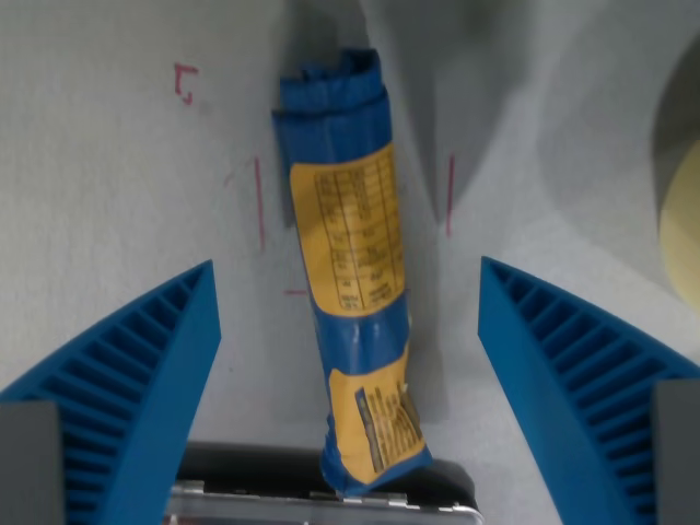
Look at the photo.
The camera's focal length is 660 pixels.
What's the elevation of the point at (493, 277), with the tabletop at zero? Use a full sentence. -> Relative to the tabletop, the height of the point at (493, 277) is 86 millimeters.
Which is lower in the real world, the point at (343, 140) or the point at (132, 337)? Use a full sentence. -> The one that's lower is the point at (343, 140).
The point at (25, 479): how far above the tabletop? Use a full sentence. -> Measured up from the tabletop, the point at (25, 479) is at 147 millimeters.
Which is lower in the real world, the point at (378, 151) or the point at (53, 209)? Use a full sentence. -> Of the point at (378, 151) and the point at (53, 209), the point at (53, 209) is lower.
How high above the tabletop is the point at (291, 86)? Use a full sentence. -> Measured up from the tabletop, the point at (291, 86) is at 25 millimeters.
